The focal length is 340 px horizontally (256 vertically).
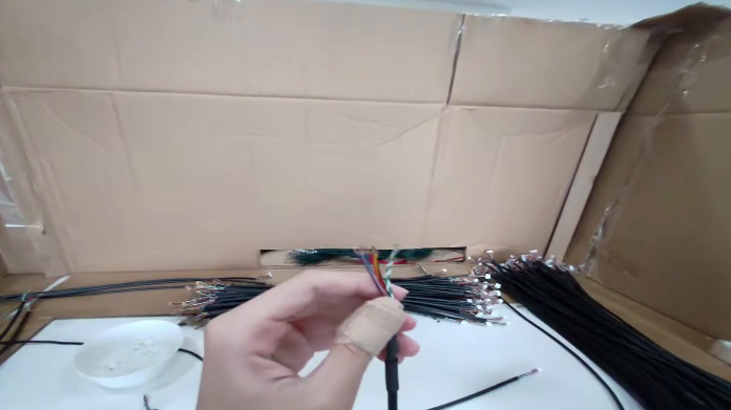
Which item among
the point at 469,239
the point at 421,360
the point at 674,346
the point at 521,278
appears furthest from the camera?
the point at 469,239

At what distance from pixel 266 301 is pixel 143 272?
69.8cm

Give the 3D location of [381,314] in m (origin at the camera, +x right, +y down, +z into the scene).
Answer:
(0.006, 0.057, 0.129)

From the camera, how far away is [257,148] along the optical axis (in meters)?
0.60

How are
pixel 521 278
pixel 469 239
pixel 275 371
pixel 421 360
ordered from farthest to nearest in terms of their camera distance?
pixel 469 239 → pixel 521 278 → pixel 421 360 → pixel 275 371

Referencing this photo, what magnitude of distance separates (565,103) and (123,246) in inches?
36.81

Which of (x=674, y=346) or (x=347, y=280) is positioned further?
(x=674, y=346)

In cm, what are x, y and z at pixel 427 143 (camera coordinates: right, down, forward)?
(11.5, -15.4, 66.9)

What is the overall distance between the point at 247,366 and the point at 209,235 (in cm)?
60.2

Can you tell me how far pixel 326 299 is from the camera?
0.14 metres

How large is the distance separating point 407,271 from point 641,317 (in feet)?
1.37

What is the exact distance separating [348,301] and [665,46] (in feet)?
2.90

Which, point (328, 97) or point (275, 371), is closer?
point (275, 371)

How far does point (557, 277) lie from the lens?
2.204 feet

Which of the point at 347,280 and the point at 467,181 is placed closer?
the point at 347,280

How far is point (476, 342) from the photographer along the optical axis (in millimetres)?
508

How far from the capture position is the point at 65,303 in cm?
53.1

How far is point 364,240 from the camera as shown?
2.380 ft

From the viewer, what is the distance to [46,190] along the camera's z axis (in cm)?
56.1

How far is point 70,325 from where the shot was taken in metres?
0.46

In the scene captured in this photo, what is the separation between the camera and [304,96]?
59.0 centimetres

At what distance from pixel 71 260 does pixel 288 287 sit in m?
0.75

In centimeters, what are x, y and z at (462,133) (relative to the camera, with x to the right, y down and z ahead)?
(18.3, -18.2, 68.7)
